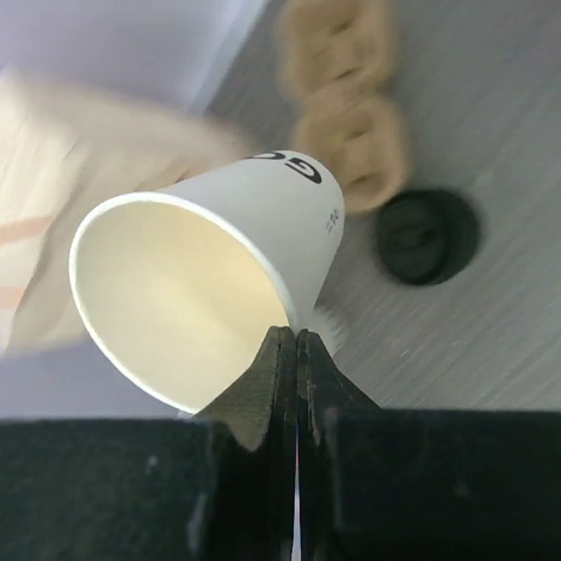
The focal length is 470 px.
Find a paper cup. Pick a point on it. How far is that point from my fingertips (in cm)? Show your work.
Where the fingertips would meet: pixel (294, 334), depth ≈ 14.9 cm
Paper cup: pixel (186, 269), depth ≈ 19.0 cm
Ahead = object depth − fingertip depth = 19.0 − 14.9 = 4.1 cm
Right of the fingertips ≈ -4.5 cm
Down from the fingertips ≈ -2.1 cm
Distance = √(ahead² + right² + down²) = √(4.1² + (-4.5)² + (-2.1)²) = 6.4 cm
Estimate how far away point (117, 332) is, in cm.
17.1
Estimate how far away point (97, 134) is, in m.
0.36
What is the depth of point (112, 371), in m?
0.65
